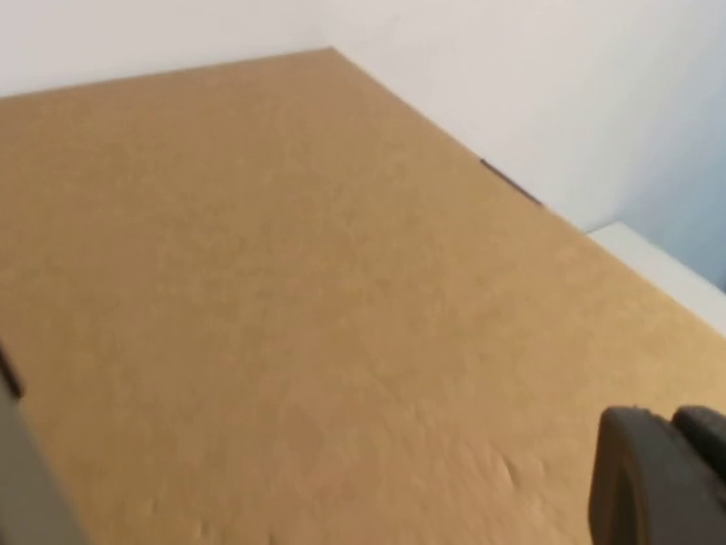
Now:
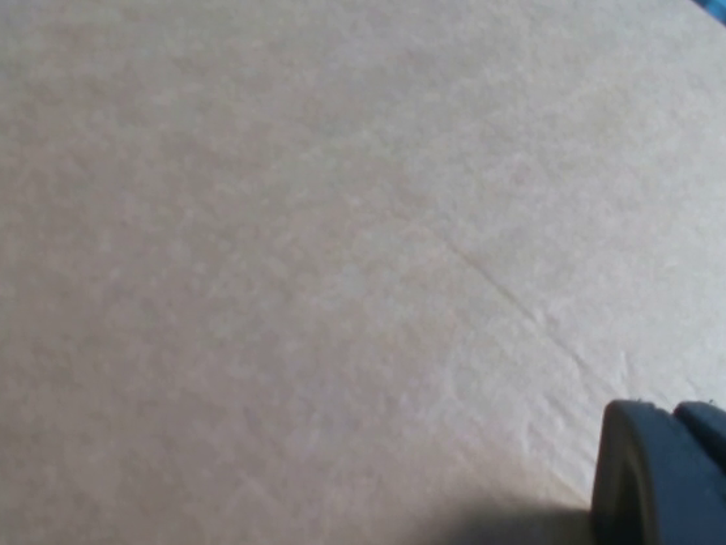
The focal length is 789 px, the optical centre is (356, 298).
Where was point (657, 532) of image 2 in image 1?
on the gripper
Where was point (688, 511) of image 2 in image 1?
on the gripper
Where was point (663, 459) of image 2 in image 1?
on the gripper
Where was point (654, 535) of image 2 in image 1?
on the gripper
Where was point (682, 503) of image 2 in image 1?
on the gripper
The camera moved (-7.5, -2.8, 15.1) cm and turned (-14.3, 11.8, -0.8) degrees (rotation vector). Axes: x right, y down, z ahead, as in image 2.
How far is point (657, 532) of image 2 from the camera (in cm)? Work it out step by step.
Same point in image 1: it moves with the camera, so can't triangulate
Depth by eye ≈ 8.1 cm
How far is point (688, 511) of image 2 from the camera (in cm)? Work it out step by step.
Same point in image 1: it moves with the camera, so can't triangulate
Depth by eye ≈ 8.5 cm
